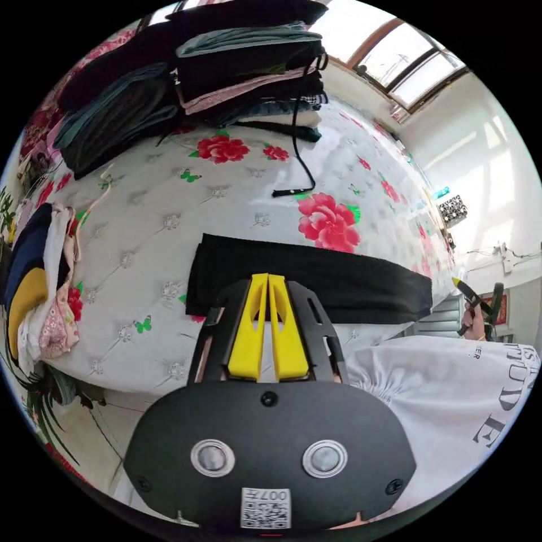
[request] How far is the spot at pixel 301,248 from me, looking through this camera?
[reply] 0.337 m
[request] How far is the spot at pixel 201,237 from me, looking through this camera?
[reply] 0.282 m
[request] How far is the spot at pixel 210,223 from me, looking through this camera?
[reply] 0.293 m
